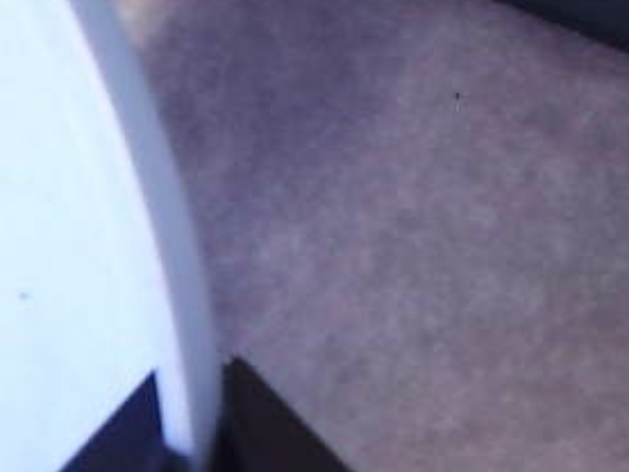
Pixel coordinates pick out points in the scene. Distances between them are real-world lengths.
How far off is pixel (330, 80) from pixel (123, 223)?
0.214 meters

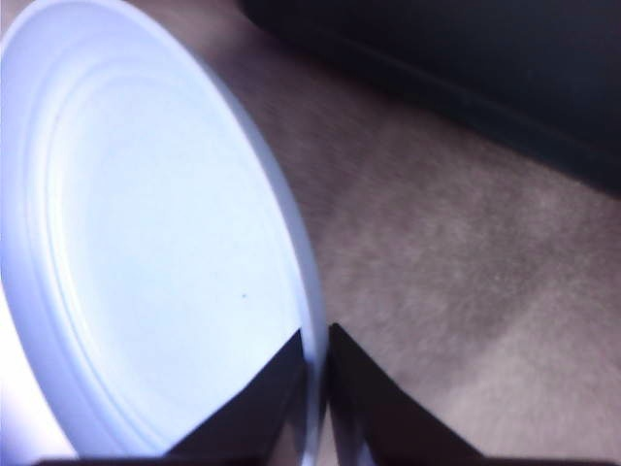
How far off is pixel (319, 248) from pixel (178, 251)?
0.073 meters

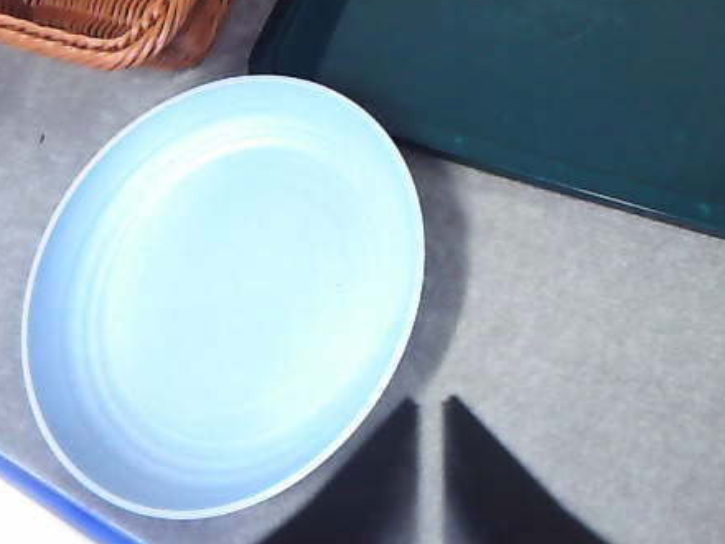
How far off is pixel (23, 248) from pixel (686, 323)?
0.336 meters

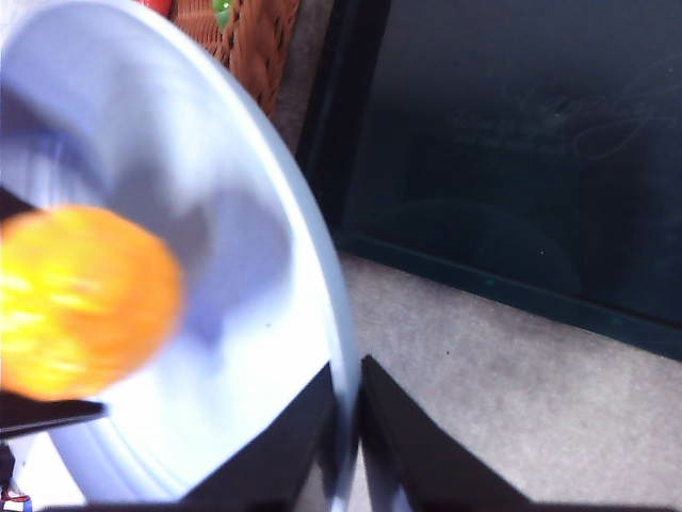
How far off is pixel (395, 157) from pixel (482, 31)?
0.068 meters

